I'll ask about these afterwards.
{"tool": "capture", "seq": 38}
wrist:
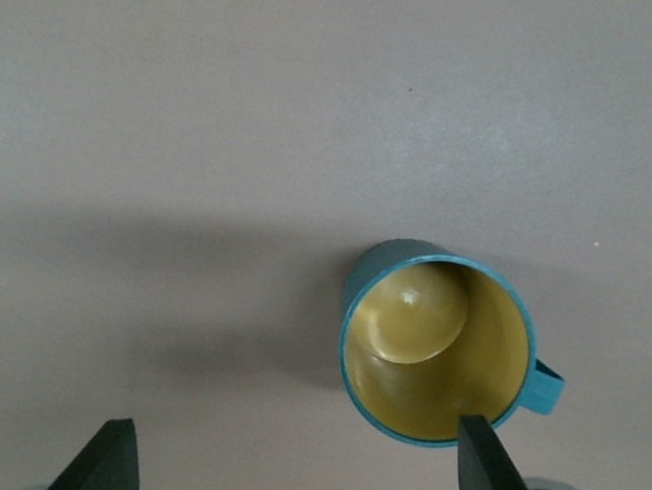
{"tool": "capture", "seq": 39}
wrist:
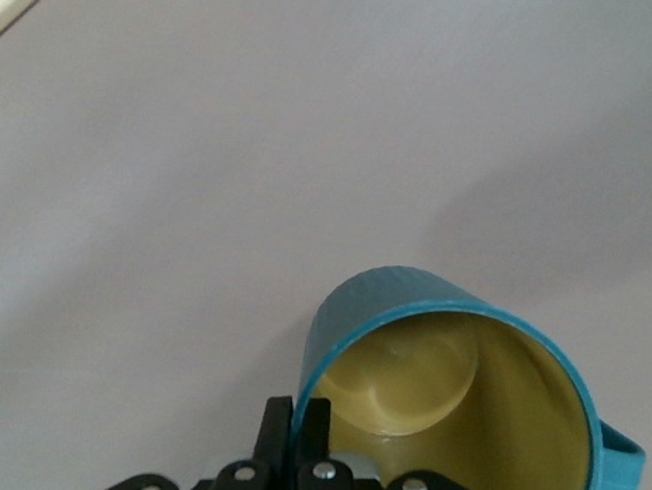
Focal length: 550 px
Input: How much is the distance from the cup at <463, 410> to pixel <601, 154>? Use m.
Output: ~0.187 m
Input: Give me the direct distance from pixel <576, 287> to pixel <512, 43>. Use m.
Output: ~0.151 m
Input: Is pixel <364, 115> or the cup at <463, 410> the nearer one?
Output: the cup at <463, 410>
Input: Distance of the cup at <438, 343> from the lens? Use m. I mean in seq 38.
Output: ~0.307 m
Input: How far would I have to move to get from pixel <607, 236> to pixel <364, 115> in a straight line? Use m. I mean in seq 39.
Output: ~0.163 m
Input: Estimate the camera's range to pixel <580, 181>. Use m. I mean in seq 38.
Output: ~0.302 m
